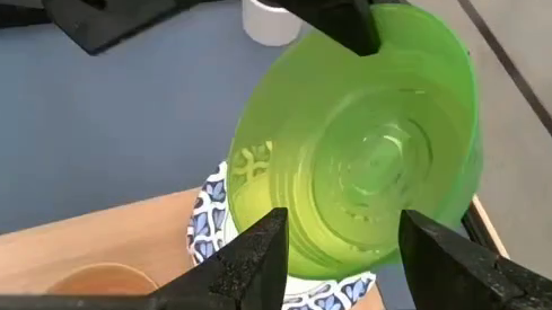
Measured along the approach axis, the fingertips are short of the green bowl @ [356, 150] by 9.0 centimeters.
Seen from the wrist camera, the green bowl is offset from the fingertips by 1.4 centimeters to the right.
